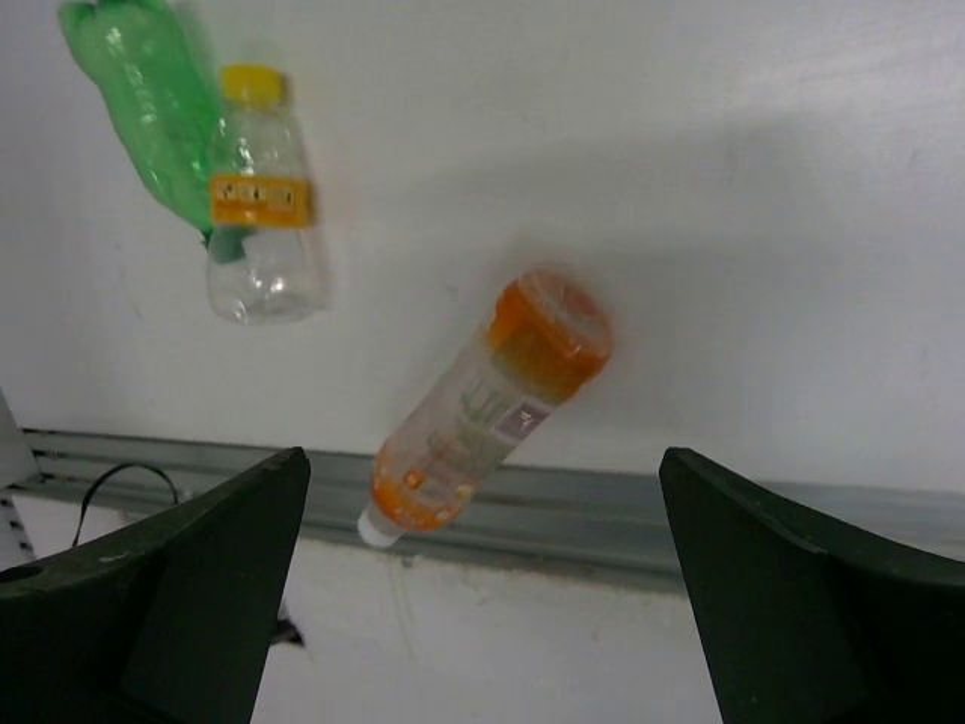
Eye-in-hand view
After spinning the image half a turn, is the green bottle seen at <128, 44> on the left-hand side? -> No.
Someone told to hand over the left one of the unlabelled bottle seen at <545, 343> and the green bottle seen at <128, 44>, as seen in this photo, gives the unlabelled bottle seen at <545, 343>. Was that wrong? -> Yes.
